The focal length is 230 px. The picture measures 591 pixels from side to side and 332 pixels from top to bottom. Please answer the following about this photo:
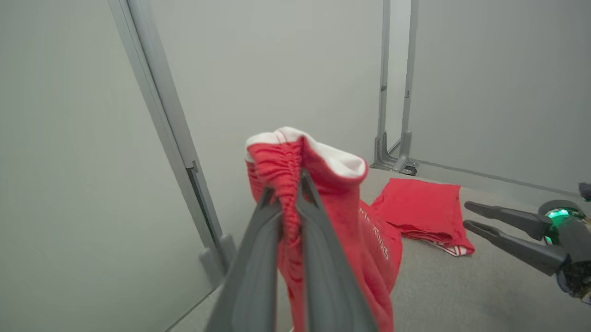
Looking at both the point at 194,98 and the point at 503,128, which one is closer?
the point at 194,98

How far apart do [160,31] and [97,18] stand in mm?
80

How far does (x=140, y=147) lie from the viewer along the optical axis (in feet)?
1.19

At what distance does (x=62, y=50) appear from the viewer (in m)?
0.27

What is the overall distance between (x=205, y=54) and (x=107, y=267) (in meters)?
0.40

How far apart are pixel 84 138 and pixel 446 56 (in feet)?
3.21

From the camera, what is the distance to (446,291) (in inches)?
13.67

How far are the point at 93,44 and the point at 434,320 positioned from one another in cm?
61.0

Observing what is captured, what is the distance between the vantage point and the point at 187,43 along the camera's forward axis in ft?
1.24

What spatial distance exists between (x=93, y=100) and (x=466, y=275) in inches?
25.08

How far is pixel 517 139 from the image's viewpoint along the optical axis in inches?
28.60

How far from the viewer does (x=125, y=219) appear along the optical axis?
1.209 ft

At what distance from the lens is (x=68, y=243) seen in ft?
1.03

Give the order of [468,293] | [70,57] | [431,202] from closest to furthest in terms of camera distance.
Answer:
[70,57], [468,293], [431,202]

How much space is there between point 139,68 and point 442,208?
24.99 inches

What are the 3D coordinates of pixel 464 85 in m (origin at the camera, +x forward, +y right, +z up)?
(0.753, 0.574, 0.247)

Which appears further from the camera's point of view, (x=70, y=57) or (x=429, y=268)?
(x=429, y=268)

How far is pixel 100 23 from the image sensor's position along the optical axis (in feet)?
0.96

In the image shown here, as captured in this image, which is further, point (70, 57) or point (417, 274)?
point (417, 274)

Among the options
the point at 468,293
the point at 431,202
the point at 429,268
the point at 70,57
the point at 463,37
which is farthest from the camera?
the point at 463,37

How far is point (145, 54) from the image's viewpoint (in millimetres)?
339

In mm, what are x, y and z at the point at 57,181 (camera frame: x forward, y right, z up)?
(294, -325, -31)

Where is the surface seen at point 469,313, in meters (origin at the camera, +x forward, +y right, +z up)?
(0.314, 0.253, -0.226)
